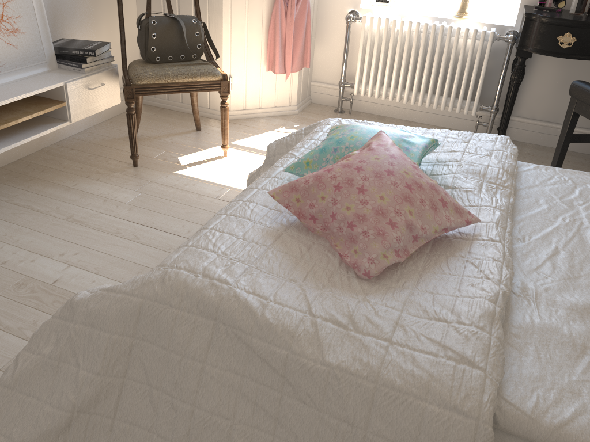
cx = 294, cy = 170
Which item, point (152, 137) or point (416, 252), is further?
point (152, 137)

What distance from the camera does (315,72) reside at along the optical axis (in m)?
3.60

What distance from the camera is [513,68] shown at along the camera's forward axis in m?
3.05

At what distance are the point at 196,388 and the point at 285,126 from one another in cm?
236

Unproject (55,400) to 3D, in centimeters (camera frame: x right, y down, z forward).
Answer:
(-48, 46, 101)

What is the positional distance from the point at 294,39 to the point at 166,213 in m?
1.52

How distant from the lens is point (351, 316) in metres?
0.94

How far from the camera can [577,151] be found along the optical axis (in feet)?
10.3

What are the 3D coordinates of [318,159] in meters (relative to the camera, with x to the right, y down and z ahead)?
(0.07, -0.03, 1.41)

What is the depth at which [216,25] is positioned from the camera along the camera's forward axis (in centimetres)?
302

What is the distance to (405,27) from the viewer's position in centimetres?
313

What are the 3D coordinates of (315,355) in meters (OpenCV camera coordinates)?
(0.04, 0.33, 0.89)

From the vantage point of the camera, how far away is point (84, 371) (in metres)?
1.01

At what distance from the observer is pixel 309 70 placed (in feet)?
11.6

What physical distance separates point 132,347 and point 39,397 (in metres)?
0.22

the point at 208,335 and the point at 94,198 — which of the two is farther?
the point at 94,198

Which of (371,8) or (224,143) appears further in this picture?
(371,8)

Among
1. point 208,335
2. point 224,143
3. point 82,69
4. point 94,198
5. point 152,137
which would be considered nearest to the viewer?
point 208,335

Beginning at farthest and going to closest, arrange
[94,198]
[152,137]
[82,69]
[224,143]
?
1. [152,137]
2. [224,143]
3. [82,69]
4. [94,198]

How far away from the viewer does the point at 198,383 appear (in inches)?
37.9

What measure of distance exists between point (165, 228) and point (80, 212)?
0.39 meters

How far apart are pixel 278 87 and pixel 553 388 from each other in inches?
106

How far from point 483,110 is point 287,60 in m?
1.30
